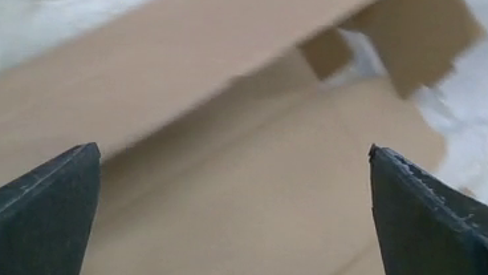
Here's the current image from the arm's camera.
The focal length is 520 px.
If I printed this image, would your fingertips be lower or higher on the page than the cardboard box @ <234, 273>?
higher
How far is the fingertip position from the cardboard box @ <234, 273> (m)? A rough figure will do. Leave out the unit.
0.14
